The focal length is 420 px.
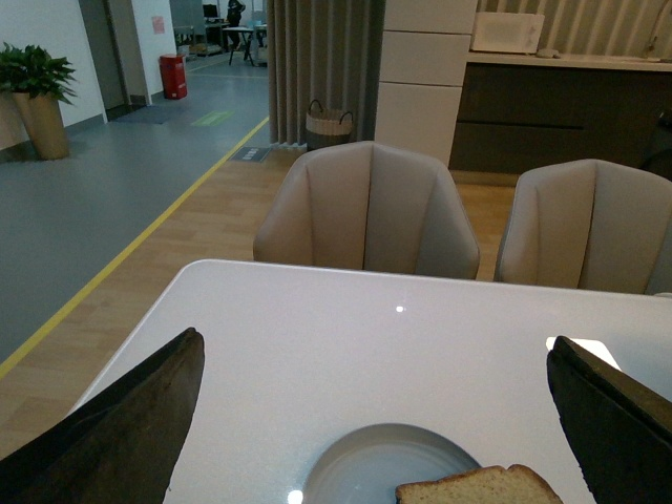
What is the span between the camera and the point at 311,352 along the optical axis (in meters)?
0.61

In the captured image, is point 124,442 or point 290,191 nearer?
point 124,442

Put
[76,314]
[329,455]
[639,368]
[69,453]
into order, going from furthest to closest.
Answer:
[76,314]
[639,368]
[329,455]
[69,453]

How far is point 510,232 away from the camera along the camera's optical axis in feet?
2.81

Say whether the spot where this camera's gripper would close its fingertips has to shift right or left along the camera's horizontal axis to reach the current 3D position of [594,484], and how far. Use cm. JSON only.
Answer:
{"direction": "right", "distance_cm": 4.5}

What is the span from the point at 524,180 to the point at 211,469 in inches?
31.15

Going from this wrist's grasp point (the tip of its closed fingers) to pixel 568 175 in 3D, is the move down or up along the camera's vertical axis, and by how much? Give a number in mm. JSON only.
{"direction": "up", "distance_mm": 192}

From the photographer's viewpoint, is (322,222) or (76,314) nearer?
(322,222)

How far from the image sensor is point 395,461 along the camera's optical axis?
1.471ft

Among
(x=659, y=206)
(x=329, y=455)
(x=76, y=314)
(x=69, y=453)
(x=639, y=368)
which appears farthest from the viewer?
(x=76, y=314)

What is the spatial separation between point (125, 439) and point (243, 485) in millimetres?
421

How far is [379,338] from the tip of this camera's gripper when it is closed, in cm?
55.5

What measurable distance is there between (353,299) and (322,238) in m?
0.22

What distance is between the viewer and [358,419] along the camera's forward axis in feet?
1.66

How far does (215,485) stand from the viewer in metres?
0.43

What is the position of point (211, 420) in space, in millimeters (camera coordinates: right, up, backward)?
(-150, -196, -503)

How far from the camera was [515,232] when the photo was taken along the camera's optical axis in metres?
0.85

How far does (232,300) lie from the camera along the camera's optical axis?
0.73 meters

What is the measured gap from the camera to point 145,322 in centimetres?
66.7

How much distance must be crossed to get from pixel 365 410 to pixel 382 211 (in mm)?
488

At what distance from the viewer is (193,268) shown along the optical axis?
826 mm

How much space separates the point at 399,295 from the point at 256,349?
11.13 inches

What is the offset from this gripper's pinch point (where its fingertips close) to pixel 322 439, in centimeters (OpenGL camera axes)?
(-2.4, -18.7, -37.7)

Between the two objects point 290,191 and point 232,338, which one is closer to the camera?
point 232,338

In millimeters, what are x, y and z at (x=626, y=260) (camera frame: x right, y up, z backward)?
(628, -6, -898)

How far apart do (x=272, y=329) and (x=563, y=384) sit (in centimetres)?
59.5

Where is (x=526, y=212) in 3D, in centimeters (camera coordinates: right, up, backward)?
(39.1, 9.3, -85.5)
